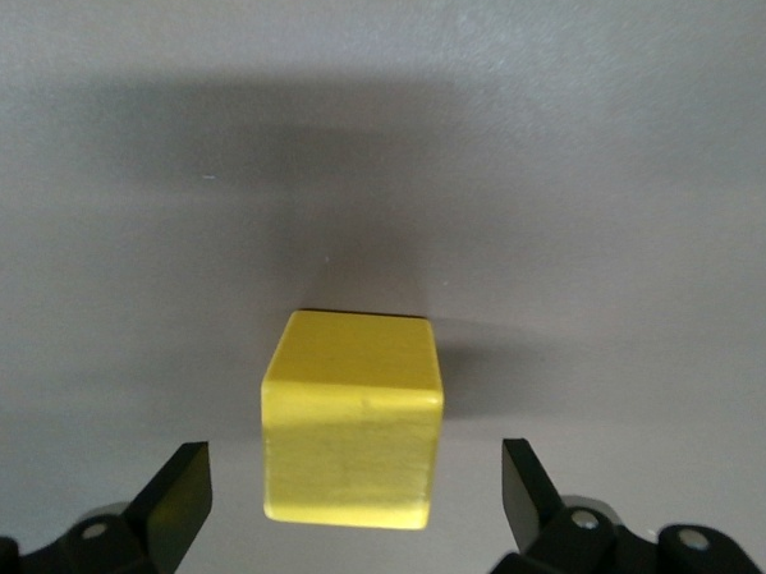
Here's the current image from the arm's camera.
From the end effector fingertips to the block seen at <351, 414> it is 36mm.
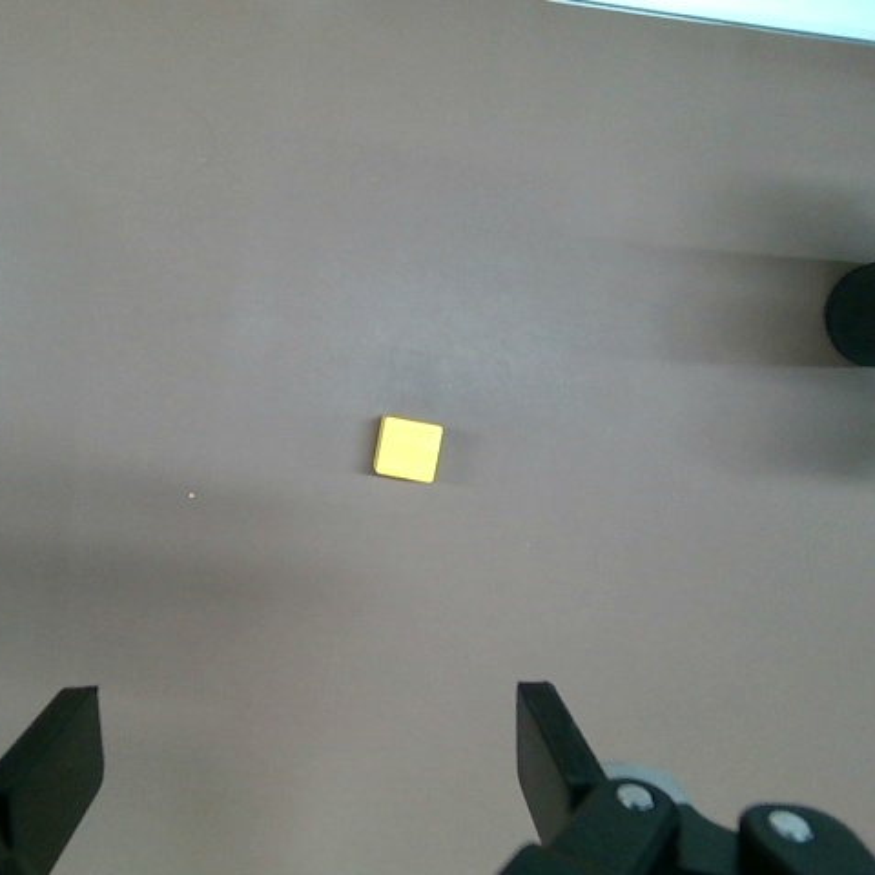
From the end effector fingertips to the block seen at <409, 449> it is 438mm.
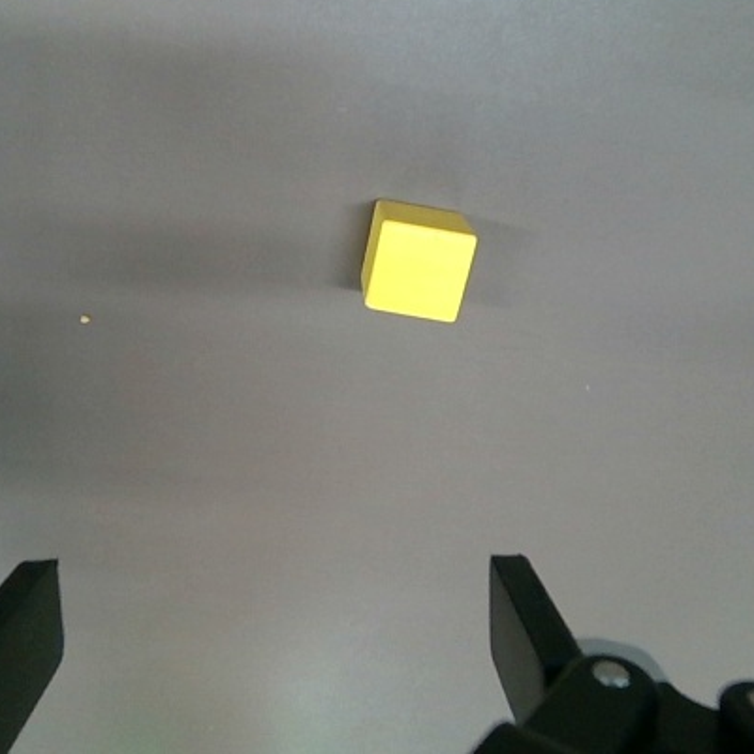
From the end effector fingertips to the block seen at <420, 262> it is 230mm.
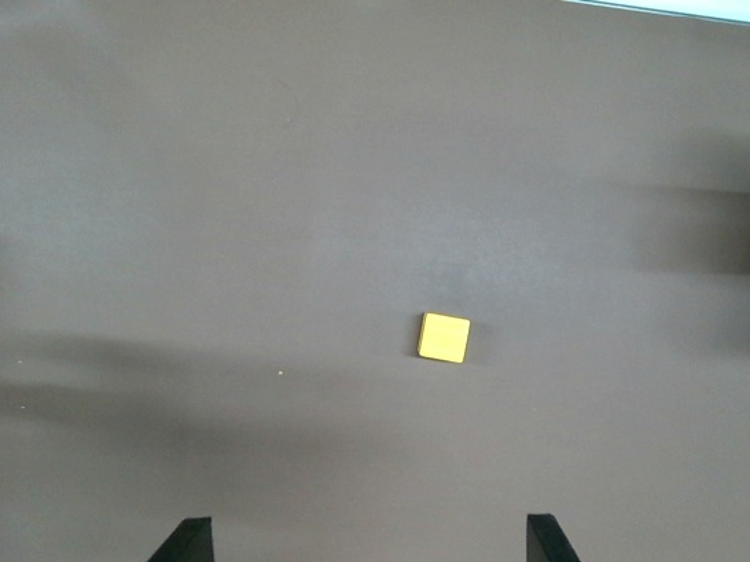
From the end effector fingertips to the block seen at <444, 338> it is 438mm.
